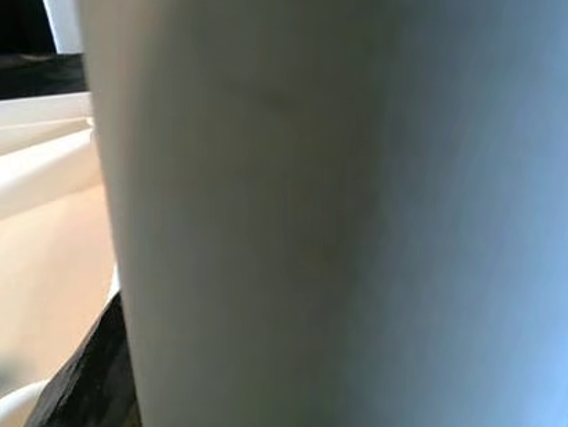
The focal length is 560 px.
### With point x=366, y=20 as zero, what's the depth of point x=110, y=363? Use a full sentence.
Relative to point x=366, y=20, point x=110, y=363 is further back by 0.021 m.

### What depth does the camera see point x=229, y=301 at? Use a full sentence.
The camera sees point x=229, y=301 at a depth of 0.054 m.

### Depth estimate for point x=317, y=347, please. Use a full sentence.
From the look of it, point x=317, y=347 is 0.053 m from the camera.

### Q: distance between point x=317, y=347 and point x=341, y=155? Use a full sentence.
The distance separating point x=317, y=347 and point x=341, y=155 is roughly 0.019 m.

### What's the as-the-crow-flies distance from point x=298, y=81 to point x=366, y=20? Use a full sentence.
The straight-line distance between point x=298, y=81 and point x=366, y=20 is 0.007 m.

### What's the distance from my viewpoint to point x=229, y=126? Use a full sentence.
The z-distance from the camera to point x=229, y=126 is 0.048 m.

